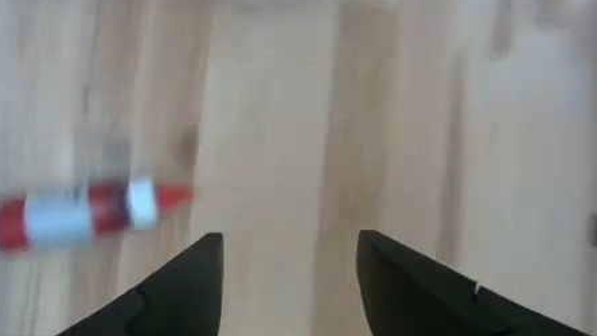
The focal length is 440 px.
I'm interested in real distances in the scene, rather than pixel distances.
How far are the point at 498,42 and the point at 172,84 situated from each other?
9.64 inches

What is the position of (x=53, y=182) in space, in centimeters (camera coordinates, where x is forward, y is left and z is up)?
(27.1, 16.1, -0.9)

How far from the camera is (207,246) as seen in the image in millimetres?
94

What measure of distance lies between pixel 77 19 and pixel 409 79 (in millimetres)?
236

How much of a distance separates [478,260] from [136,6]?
30.5cm

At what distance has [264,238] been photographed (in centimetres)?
30.1

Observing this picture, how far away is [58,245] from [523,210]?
32.9cm

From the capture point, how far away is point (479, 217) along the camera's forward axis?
0.337 m

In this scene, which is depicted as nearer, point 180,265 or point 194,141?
point 180,265

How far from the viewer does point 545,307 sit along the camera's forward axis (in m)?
0.347

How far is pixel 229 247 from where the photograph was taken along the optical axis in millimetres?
295

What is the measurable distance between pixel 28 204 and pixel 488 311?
25.6 centimetres

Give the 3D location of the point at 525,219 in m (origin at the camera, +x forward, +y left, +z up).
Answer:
(0.346, -0.170, -0.039)

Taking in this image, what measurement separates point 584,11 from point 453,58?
117 millimetres

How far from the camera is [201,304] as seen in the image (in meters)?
0.077

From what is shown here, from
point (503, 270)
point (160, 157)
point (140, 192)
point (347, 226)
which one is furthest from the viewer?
point (503, 270)

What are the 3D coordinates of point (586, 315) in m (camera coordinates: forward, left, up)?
(0.355, -0.221, -0.114)

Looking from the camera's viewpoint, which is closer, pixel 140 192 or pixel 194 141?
pixel 140 192

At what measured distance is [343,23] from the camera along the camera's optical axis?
12.56 inches

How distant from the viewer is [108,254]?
0.909 feet

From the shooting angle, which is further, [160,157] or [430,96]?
[430,96]

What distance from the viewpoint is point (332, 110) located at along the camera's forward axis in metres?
0.315

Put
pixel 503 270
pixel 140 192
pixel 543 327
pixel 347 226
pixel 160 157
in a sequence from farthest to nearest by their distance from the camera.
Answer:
pixel 503 270, pixel 347 226, pixel 160 157, pixel 140 192, pixel 543 327
